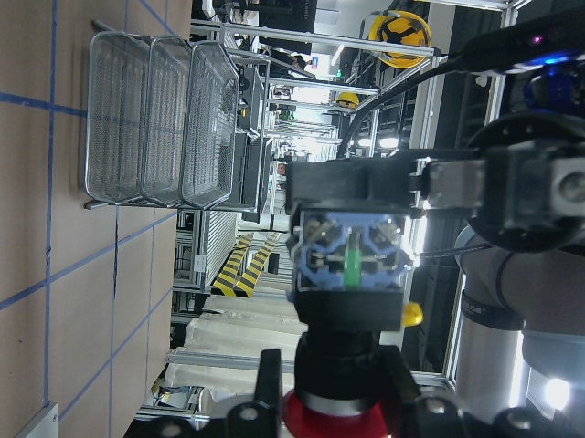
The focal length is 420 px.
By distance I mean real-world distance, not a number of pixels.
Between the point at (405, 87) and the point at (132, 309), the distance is 34.9 inches.
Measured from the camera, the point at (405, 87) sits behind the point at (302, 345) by 5.3 inches.
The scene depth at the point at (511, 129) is 8.1 inches.
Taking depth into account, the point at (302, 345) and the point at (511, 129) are 5.9 inches apart.
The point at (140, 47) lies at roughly 27.4 inches from the camera.
